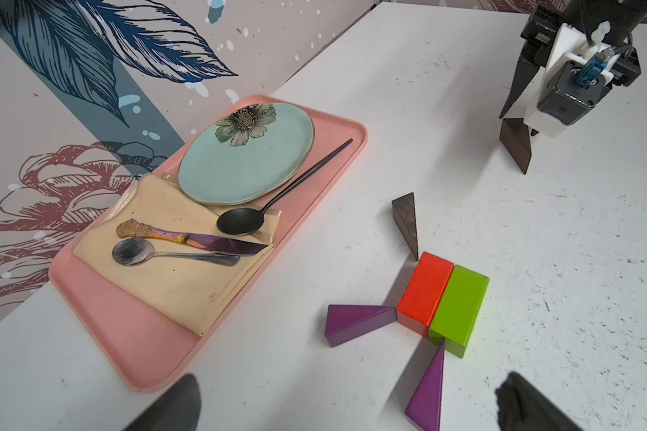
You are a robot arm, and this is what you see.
<question>In the left-right direction, how far is the red block at column 419, row 302 from the fingers?
a) right: 6.0 centimetres
b) left: 6.0 centimetres</question>
<answer>a) right: 6.0 centimetres</answer>
<question>I want to know how far the red block at column 419, row 302 is from the camera.
a) 101.0 centimetres
b) 51.5 centimetres
c) 26.3 centimetres
d) 13.4 centimetres</question>
<answer>c) 26.3 centimetres</answer>
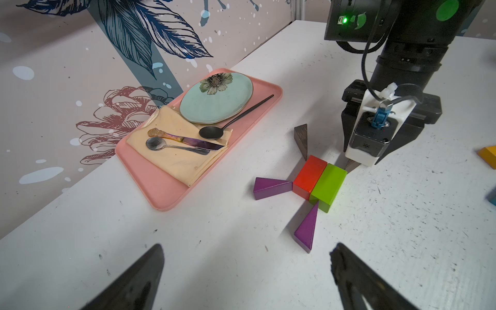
<question>In the left-right direction, how far is the red block from the fingers?
a) left: 8.6 centimetres
b) right: 8.6 centimetres</question>
<answer>b) right: 8.6 centimetres</answer>
<question>I want to know how far the red block is from the camera.
a) 13.5 centimetres
b) 26.5 centimetres</question>
<answer>b) 26.5 centimetres</answer>
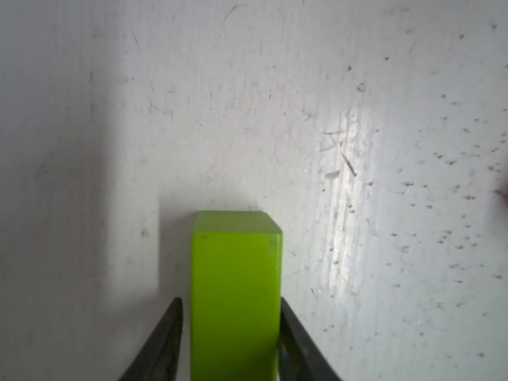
<question>In the left-right direction, how far is the green block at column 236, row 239 from the fingers, in centimeters?</question>
<answer>right: 0.3 centimetres</answer>
<question>I want to know how far the green block is from the camera.
a) 7.0 centimetres
b) 4.5 centimetres</question>
<answer>a) 7.0 centimetres</answer>
